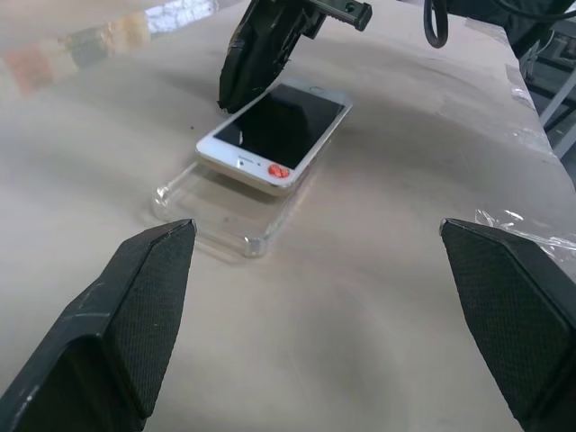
The distance from the camera to point x=482, y=248 is 3 inches.
Seen from the camera, point x=324, y=408 lies at a depth of 4 inches.
The distance of point x=479, y=238 from point x=112, y=312 is about 3 inches.
In camera coordinates, point x=140, y=213 has a depth of 6 inches.
distance from point x=553, y=399 to point x=220, y=382 is roughly 3 inches
Between point x=220, y=382 and point x=112, y=312, the lens is nearest to point x=112, y=312.
Comparing how far point x=479, y=238 and point x=553, y=399 are from the camera, the nearer is point x=553, y=399.
